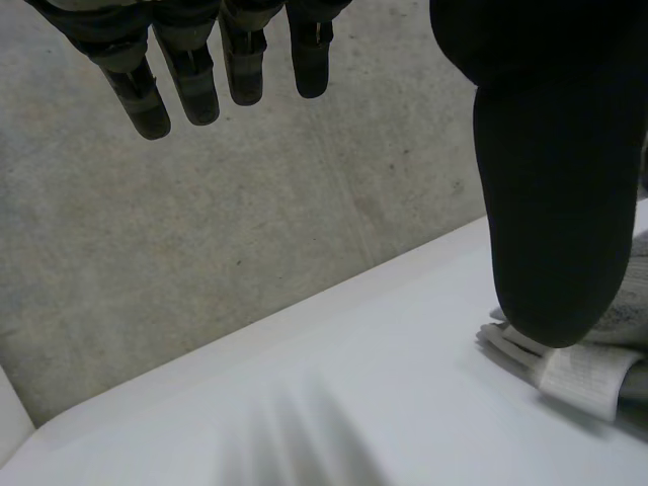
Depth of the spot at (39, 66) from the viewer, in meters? Its depth is about 0.557 meters.
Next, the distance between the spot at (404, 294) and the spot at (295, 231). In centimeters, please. ~23.3 centimeters
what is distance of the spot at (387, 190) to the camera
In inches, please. Approximately 27.7 inches.
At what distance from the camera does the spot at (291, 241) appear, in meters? 0.662 meters, roughly.
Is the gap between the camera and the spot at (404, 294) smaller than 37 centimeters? No
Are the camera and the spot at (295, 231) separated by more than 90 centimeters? No
